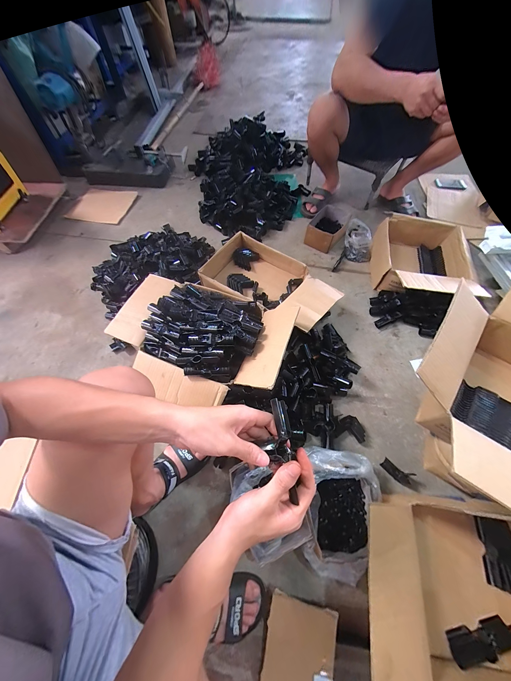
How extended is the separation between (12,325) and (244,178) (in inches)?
46.29

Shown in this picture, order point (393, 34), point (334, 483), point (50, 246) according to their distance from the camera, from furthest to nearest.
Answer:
point (50, 246), point (393, 34), point (334, 483)

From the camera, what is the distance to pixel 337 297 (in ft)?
2.64

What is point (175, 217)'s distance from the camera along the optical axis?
1.19m

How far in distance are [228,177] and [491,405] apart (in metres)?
1.43

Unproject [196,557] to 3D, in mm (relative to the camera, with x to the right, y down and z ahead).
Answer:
(-77, 283, 300)

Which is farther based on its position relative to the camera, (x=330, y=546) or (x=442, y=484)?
(x=442, y=484)

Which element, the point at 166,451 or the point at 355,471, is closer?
the point at 355,471

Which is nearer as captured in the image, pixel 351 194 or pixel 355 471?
pixel 355 471

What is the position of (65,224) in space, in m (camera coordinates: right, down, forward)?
(-0.921, -0.562, 1.114)

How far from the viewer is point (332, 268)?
102.8cm

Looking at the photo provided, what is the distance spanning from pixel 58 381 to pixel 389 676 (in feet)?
2.27

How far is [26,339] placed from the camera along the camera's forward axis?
84.4 cm

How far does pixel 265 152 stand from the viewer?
1.35m

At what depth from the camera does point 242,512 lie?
0.28m

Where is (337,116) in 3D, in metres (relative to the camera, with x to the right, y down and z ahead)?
(0.312, -0.851, 0.874)

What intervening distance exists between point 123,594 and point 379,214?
63.26 inches

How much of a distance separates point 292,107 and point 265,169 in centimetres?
99.4

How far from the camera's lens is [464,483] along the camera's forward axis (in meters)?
0.59

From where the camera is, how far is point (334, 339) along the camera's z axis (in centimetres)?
81.1

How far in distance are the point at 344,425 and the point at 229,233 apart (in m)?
0.97

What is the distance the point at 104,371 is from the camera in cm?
38.3

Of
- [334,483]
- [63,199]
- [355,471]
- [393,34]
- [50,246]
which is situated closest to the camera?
[355,471]
